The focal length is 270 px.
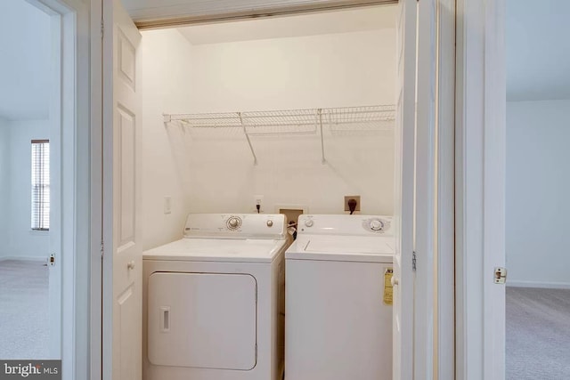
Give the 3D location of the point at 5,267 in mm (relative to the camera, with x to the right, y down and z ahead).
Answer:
(-4616, 1281, 4465)

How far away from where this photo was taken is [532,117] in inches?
140

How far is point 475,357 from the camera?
100 centimetres

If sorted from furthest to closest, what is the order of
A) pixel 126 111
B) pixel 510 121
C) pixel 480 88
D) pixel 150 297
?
pixel 510 121
pixel 150 297
pixel 126 111
pixel 480 88

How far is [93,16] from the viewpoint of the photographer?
114 centimetres

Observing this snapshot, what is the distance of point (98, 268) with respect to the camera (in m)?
1.11

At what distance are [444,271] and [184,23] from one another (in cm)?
167

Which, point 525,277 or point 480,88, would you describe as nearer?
point 480,88

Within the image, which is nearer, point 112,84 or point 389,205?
point 112,84

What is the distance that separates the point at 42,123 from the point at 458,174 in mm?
6438

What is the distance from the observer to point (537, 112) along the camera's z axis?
354cm

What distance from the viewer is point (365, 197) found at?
7.37ft

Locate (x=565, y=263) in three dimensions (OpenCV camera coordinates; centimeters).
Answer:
(365, 96, 351)

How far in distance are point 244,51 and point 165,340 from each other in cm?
228

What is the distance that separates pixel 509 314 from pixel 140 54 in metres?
3.95

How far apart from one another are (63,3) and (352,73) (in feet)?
6.14

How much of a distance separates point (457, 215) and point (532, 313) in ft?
9.40

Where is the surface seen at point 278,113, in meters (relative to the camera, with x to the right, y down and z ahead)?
(-0.06, -0.64, 2.26)

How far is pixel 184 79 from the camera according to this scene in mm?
2289

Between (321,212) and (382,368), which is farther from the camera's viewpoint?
(321,212)

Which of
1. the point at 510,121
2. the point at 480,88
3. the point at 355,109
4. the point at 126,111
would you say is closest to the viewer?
the point at 480,88

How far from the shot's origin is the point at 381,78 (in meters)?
2.20

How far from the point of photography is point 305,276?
60.1 inches
